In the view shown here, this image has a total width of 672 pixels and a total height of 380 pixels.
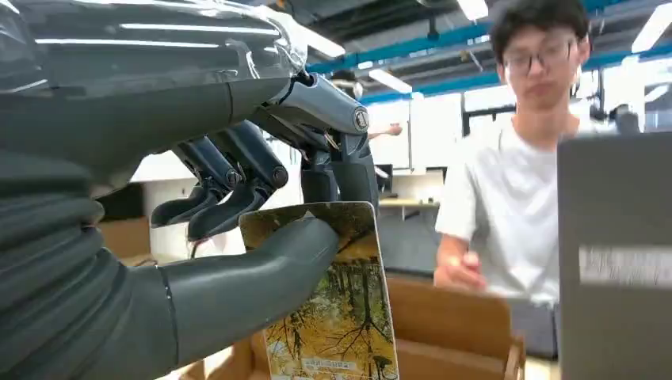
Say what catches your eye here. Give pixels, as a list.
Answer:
- card [349,317]

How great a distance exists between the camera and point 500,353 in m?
0.215

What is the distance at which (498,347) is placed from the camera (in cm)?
21.6
